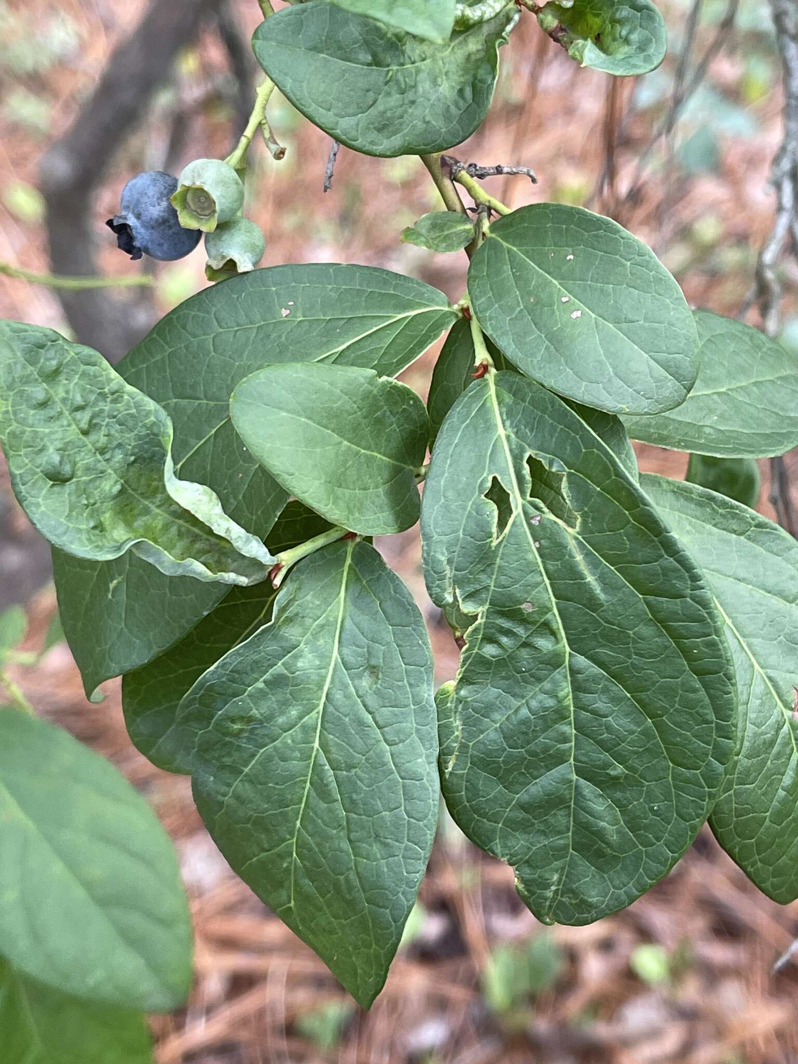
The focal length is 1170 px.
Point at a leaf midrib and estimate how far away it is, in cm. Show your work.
Position in the image: (564, 644)
Edges: (492, 375), (551, 912)
Size in the image = √((551 - 492)² + (912 - 375)²) = 540 px
Physical size ≈ 6.4 cm
Distance = focal length · physical size / size in the image = 1170 · 6.4 / 540 = 13.9 cm
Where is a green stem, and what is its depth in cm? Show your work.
Position in the image: (251, 123)
Edges: (233, 168), (273, 13)
Size in the image = √((273 - 233)² + (168 - 13)²) = 160 px
Physical size ≈ 2.0 cm
Distance = focal length · physical size / size in the image = 1170 · 2.0 / 160 = 14.6 cm
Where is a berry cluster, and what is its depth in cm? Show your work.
Position in the image: (187, 218)
Edges: (119, 203), (262, 233)
Size in the image = √((262 - 119)² + (233 - 203)²) = 146 px
Physical size ≈ 1.9 cm
Distance = focal length · physical size / size in the image = 1170 · 1.9 / 146 = 15.2 cm
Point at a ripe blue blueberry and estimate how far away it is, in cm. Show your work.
Position in the image: (151, 219)
Edges: (134, 178), (168, 261)
Size in the image = √((168 - 134)² + (261 - 178)²) = 90 px
Physical size ≈ 1.2 cm
Distance = focal length · physical size / size in the image = 1170 · 1.2 / 90 = 15.6 cm
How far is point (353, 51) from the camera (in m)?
0.130
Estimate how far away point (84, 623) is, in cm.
15.1
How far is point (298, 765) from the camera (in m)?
0.140
